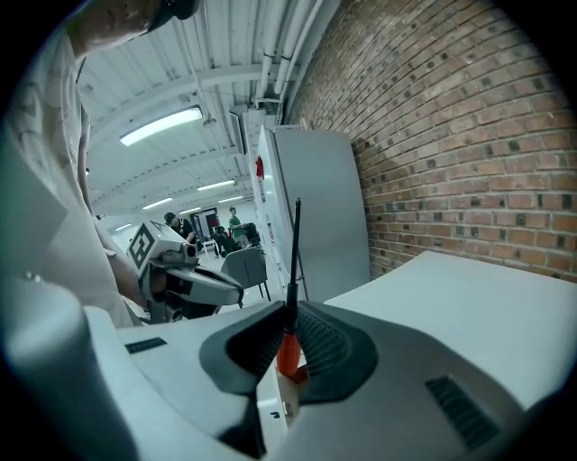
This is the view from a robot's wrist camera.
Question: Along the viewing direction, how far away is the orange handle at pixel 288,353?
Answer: About 0.11 meters.

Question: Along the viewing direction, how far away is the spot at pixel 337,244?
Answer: About 0.79 meters.

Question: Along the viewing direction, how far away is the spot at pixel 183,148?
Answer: About 2.16 meters.

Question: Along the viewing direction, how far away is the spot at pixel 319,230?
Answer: About 0.75 meters.

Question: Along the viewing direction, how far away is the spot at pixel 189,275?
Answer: About 0.15 meters.

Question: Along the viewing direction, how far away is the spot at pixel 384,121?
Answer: About 0.54 meters.

